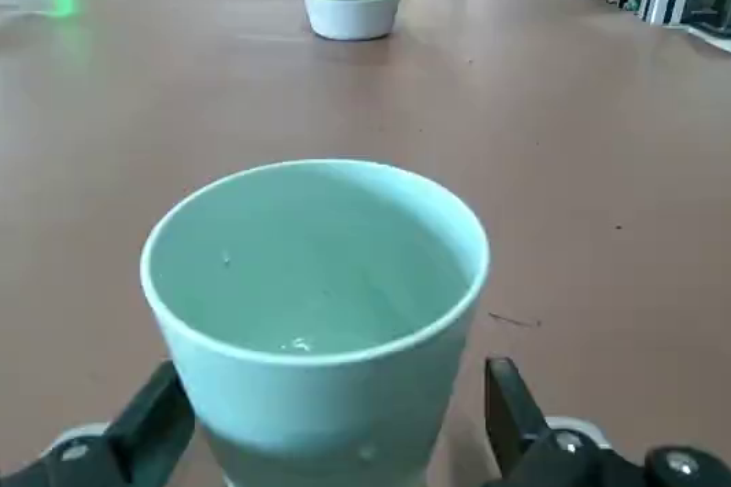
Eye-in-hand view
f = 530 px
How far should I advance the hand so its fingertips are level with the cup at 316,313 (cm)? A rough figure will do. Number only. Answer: 1
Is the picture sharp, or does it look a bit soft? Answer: It looks a bit soft and low in detail, though the main things in view are still easy to make out.
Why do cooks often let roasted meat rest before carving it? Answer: Resting helps the meat hold on to its juices when it is cut.
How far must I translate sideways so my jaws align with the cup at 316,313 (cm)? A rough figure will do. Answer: left: 1
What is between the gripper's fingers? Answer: A pale green cup
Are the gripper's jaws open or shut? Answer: The jaws are open, with a wide gap between them.
